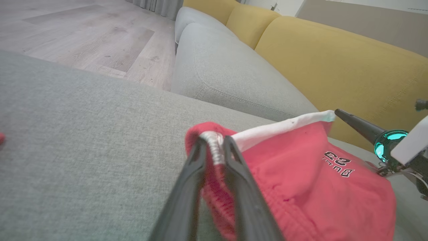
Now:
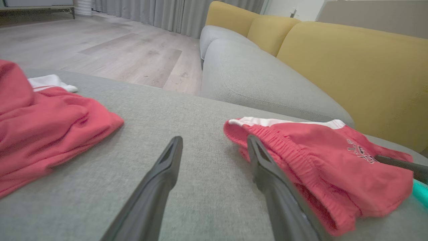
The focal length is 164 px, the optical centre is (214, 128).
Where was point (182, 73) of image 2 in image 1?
[152, 57]
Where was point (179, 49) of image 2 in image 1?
[151, 29]
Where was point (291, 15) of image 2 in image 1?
[272, 8]
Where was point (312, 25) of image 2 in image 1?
[291, 20]
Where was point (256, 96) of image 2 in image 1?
[232, 92]
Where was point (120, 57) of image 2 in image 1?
[77, 31]
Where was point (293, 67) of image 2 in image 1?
[270, 63]
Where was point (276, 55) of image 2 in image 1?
[254, 48]
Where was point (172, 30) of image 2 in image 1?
[144, 7]
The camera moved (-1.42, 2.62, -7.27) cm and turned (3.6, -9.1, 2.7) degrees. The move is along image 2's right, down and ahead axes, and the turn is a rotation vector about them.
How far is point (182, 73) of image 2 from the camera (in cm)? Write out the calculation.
In image 1: (152, 57)
Lens distortion: small
Corrected for the turn = (152, 57) rotated by (-3.6, 9.1, -2.7) degrees = (179, 74)
Parallax in x = 179 - 182 = -3 px, too small to triangulate
Depth by eye ≈ 142.8 cm
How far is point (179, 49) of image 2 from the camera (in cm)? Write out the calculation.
In image 1: (151, 29)
Lens distortion: small
Corrected for the turn = (151, 29) rotated by (-3.6, 9.1, -2.7) degrees = (177, 49)
Parallax in x = 177 - 179 = -2 px, too small to triangulate
Depth by eye ≈ 207.2 cm
